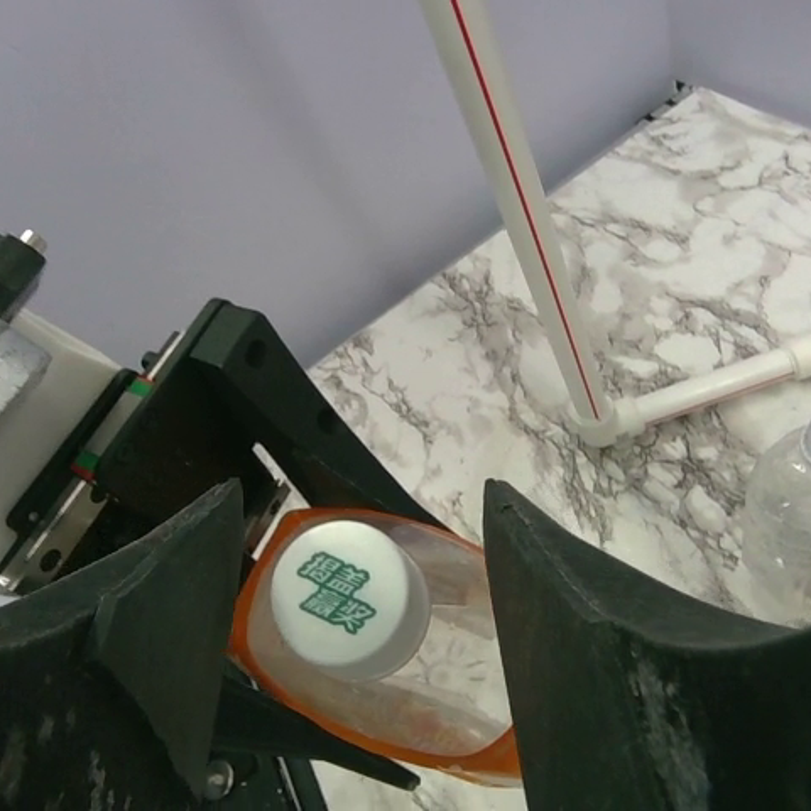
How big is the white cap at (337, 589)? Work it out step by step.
Actual size ~ 3.6 cm
Edges: (291, 543), (408, 660)
Size in pixels = sqrt((408 - 291)**2 + (660 - 543)**2) = 165 px
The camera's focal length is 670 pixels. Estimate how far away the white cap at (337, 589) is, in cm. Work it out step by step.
Depth = focal length * actual size / size in pixels = 670 * 3.6 / 165 = 14.6 cm
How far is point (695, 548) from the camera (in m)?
0.49
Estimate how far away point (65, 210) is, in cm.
56.0
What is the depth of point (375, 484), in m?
0.20
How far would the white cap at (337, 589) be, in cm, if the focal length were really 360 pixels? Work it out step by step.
Depth = focal length * actual size / size in pixels = 360 * 3.6 / 165 = 7.9 cm
